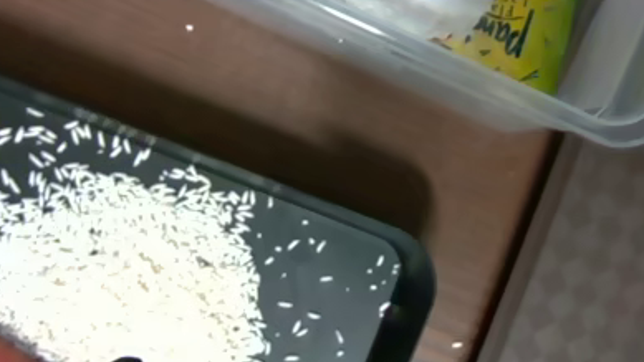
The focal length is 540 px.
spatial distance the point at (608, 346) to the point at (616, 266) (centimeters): 4
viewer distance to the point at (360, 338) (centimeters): 25
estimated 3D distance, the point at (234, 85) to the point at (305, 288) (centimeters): 10
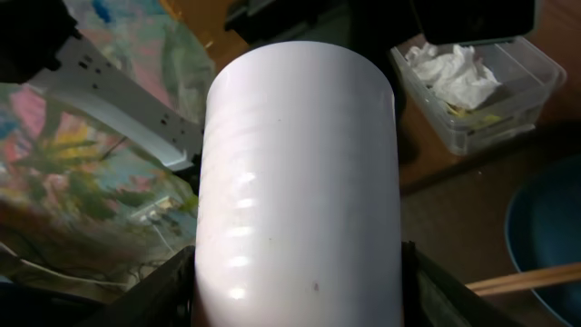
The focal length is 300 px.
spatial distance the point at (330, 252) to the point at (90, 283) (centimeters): 188
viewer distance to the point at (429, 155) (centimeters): 44
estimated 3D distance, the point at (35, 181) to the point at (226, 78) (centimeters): 151
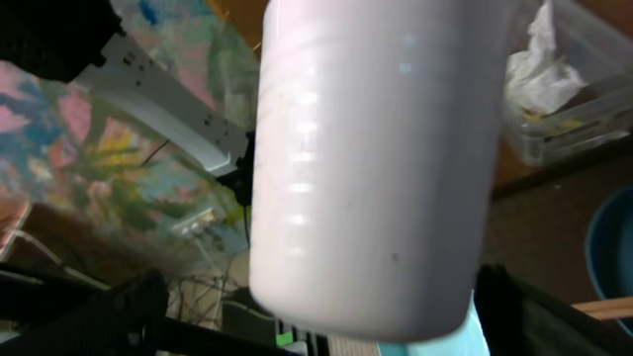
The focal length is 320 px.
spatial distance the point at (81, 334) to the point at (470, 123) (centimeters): 9
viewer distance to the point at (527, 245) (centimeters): 36
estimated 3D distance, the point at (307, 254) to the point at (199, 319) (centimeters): 186
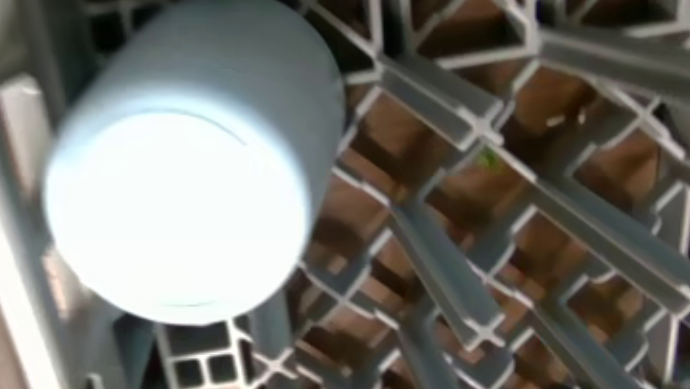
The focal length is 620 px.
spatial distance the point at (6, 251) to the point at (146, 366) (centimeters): 12
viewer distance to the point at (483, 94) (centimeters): 15
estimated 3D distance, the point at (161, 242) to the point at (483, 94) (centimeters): 8
